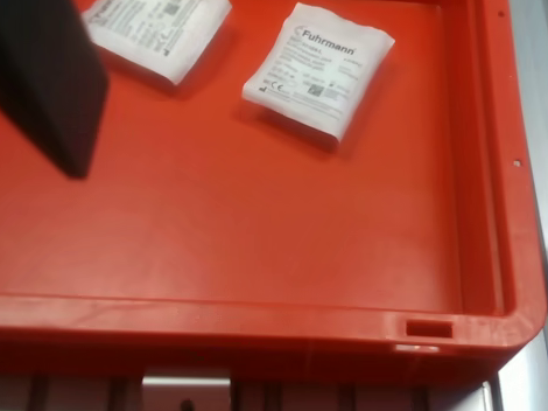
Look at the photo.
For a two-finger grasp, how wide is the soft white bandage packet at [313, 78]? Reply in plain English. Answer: It measures about 7 cm.
